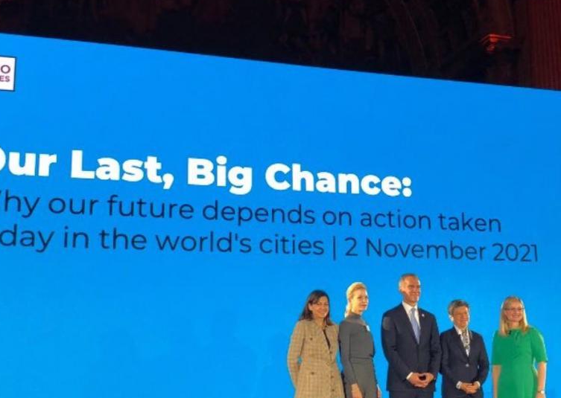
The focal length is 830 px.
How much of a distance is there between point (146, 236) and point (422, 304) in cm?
248

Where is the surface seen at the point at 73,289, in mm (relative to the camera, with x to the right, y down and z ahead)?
(-1619, 705, 6500)

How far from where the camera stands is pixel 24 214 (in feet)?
21.2

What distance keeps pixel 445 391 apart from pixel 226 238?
7.19 ft

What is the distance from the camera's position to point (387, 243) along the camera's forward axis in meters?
7.26

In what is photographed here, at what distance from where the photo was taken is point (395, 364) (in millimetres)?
5675

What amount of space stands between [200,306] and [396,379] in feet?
6.10

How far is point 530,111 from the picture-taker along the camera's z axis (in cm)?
795

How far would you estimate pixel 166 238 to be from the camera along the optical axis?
6.77 metres

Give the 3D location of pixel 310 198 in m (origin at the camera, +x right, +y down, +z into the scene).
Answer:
(0.26, -0.01, 7.17)

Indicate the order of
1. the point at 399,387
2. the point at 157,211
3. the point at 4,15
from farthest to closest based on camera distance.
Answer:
1. the point at 4,15
2. the point at 157,211
3. the point at 399,387

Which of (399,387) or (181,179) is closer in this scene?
(399,387)

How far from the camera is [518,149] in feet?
25.8

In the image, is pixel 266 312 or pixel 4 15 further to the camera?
pixel 4 15

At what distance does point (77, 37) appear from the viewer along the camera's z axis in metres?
11.6

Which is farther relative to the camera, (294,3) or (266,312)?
(294,3)

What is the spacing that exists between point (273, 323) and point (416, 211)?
1.64m

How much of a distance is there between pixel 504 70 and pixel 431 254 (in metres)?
5.30

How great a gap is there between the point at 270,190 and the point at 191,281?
103 cm

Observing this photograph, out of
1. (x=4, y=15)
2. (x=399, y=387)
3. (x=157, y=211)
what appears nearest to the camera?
(x=399, y=387)

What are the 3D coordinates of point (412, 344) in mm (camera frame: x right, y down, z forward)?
(910, 1003, 5684)

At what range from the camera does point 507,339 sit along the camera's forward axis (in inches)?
235

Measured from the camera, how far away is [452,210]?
751 cm
